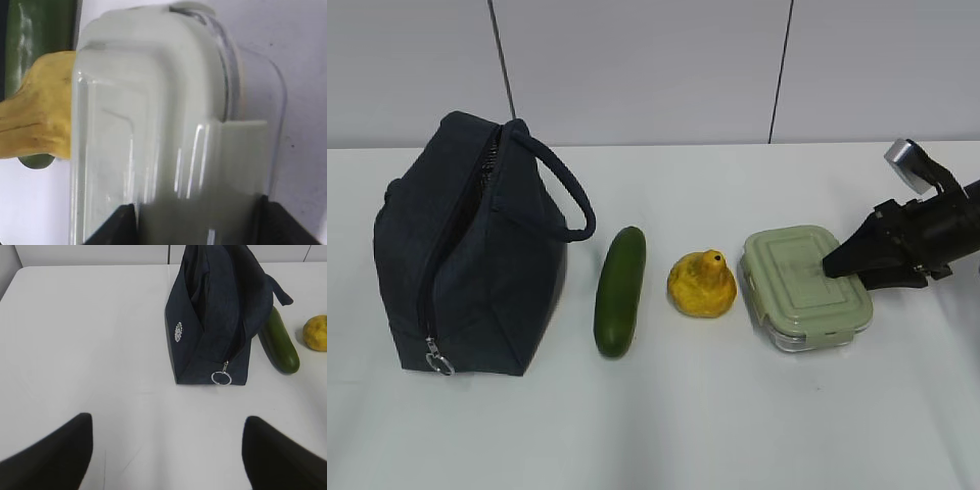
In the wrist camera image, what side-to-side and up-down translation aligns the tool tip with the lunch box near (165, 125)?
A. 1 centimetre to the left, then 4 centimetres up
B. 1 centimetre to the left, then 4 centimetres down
A. 1 centimetre to the left, then 4 centimetres up

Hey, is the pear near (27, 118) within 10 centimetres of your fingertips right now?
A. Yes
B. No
B. No

